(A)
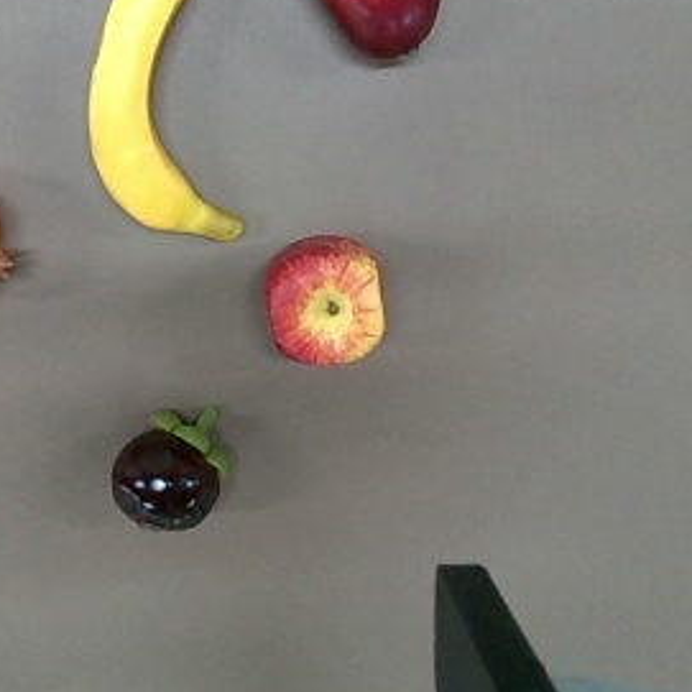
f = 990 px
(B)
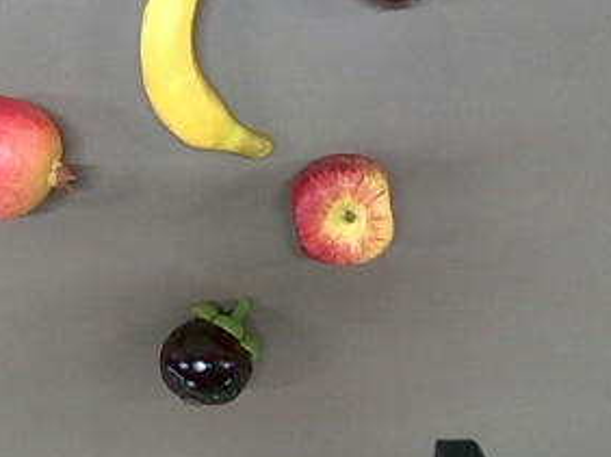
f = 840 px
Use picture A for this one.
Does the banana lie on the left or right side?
Left
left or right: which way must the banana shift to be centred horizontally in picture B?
Right
